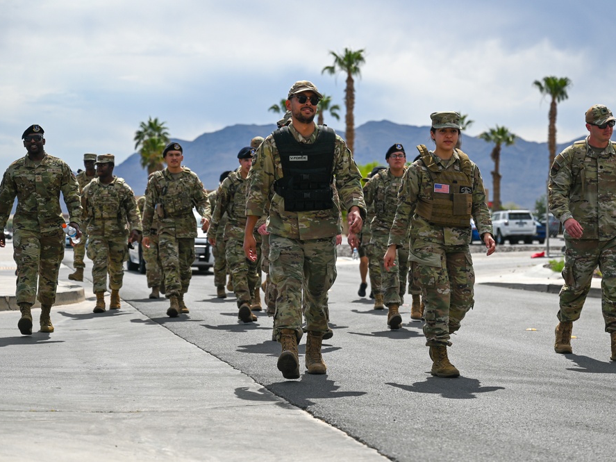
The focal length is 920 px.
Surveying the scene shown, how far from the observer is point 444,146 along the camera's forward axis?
23.8 ft

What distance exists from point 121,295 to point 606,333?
29.7 feet

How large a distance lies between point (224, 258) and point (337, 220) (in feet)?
25.2

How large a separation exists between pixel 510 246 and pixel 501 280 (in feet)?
73.5

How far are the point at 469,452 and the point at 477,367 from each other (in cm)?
305

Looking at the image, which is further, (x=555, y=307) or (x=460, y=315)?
(x=555, y=307)

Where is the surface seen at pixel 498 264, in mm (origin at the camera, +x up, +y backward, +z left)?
(-1020, -28104, -5844)

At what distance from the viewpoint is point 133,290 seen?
17.3m

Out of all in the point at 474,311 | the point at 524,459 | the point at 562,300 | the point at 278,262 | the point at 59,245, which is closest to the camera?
the point at 524,459

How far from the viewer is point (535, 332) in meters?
10.4

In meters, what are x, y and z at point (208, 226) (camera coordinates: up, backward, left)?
(0.06, -12.29, 1.32)

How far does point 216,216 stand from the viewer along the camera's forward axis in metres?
12.3

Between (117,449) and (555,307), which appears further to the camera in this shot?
(555,307)

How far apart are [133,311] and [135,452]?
28.7ft

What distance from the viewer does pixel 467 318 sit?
39.2 feet

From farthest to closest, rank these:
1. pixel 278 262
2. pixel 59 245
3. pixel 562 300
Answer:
1. pixel 59 245
2. pixel 562 300
3. pixel 278 262

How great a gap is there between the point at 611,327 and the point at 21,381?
4938 millimetres

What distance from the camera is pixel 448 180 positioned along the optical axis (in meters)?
7.29

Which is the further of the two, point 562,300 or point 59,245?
point 59,245

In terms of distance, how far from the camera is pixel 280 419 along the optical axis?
5455 millimetres

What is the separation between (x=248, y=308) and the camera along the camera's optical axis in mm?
11234

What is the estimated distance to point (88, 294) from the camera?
55.0 feet

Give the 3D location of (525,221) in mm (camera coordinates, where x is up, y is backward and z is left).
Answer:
(464, -47151, -11161)
